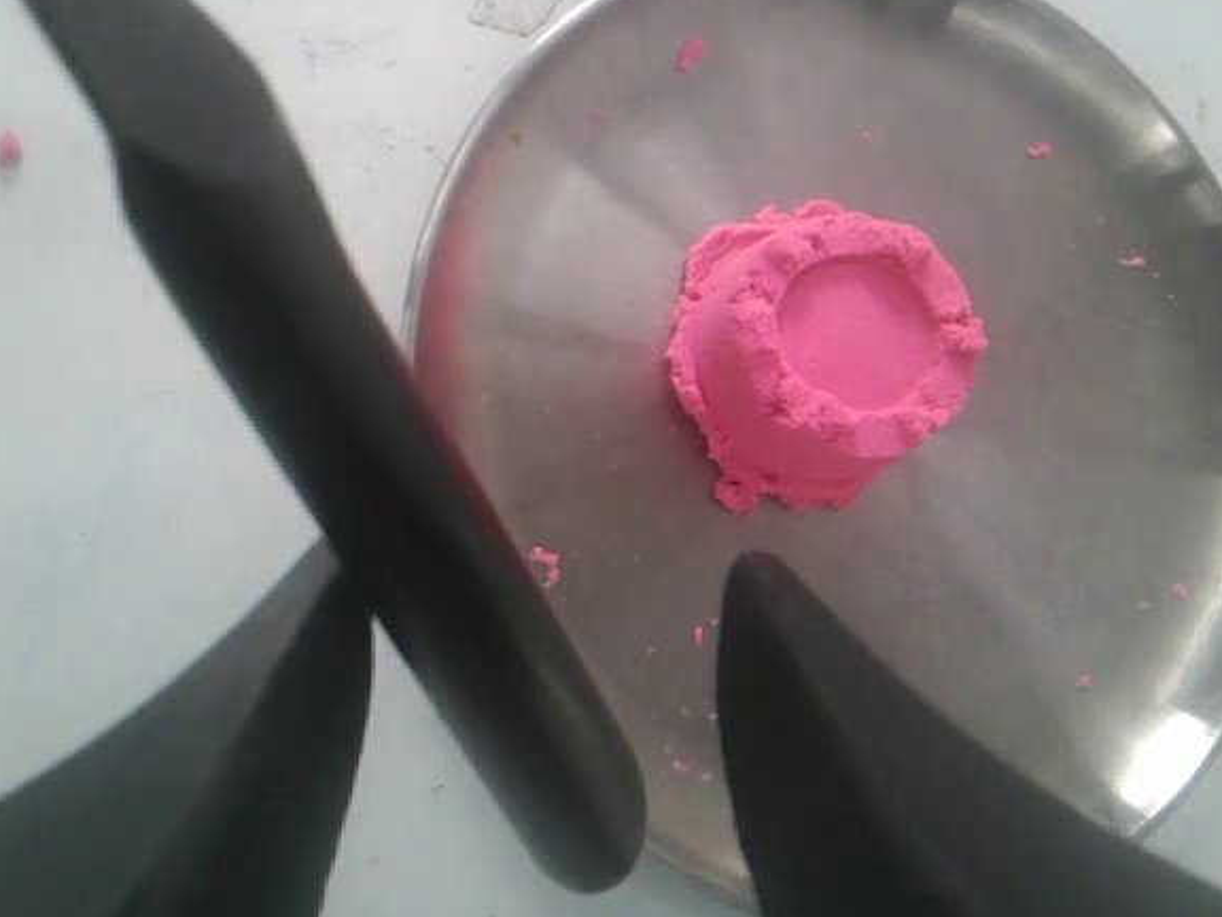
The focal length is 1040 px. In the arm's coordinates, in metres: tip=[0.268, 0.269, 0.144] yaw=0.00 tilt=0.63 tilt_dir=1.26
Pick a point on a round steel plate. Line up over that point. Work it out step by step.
Round steel plate: pixel (1040, 565)
Spot straight below the gripper: (428, 664)
Error right in the picture ≈ 0.154 m
Error up in the picture ≈ 0.026 m
Picture right, in the arm's axes = (cos(yaw), sin(yaw)) = (cos(0.00), sin(0.00)) = (1.000, 0.000)
Picture up, in the arm's axes = (-sin(yaw), cos(yaw)) = (0.000, 1.000)
Move = error right × picture right + error up × picture up = 0.154 × (1.000, 0.000) + 0.026 × (0.000, 1.000) = (0.154, 0.026) m
Target = tip + move = (0.268, 0.269) + (0.154, 0.026) = (0.422, 0.295) m
Distance to move = √(0.154² + 0.026²) = 0.156 m
Lined up to begin with (within 0.02 m)? 0.156 ≥ 0.02, so no
